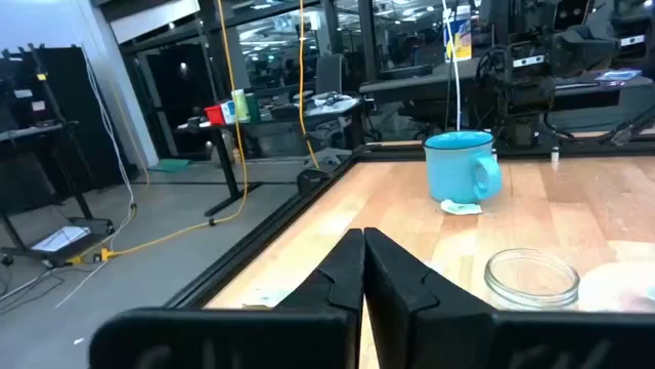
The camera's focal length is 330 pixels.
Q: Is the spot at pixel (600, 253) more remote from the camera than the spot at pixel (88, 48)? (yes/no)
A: no
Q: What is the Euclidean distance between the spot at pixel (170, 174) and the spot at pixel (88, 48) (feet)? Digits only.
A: 5.7
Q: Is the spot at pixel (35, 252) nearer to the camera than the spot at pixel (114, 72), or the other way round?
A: spot at pixel (35, 252)
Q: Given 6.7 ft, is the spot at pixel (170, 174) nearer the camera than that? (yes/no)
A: no
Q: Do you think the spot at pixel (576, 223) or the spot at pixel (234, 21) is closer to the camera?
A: spot at pixel (576, 223)
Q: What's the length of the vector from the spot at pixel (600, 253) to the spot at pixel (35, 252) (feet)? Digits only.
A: 11.0
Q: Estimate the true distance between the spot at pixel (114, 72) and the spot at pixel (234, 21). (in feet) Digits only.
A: 5.4
